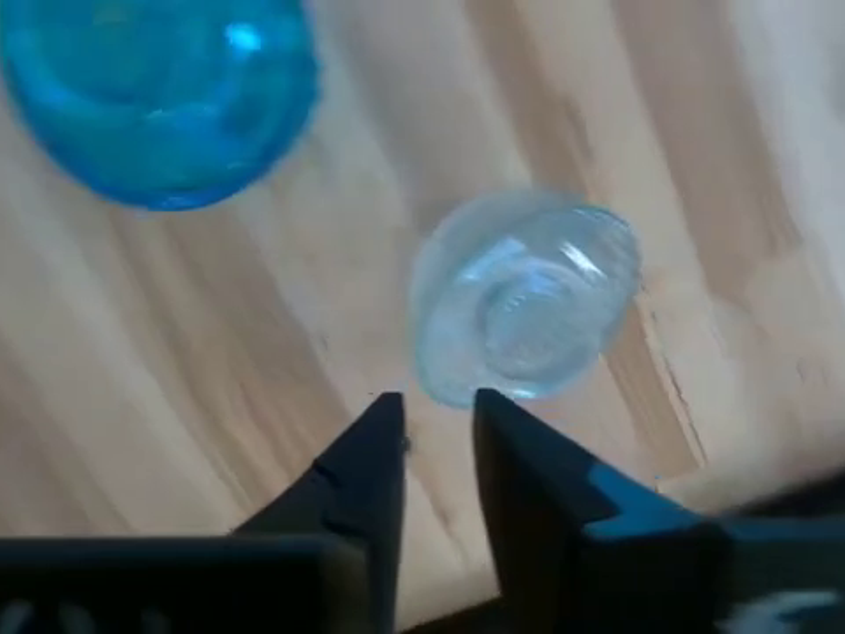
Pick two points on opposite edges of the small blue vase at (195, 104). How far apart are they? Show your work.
Physical size: about 6.0 cm
Opposite edges: (16, 104), (312, 104)
Size in pixels = 312 - 16 = 296 px
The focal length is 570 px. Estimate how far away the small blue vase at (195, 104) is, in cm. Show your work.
Distance = focal length * physical size / size in pixels = 570 * 6.0 / 296 = 11.6 cm
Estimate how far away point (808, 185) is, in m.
0.204
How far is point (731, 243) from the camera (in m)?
0.211
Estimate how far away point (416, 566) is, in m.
0.259
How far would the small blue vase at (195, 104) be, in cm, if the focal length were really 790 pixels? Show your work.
Distance = focal length * physical size / size in pixels = 790 * 6.0 / 296 = 16.0 cm
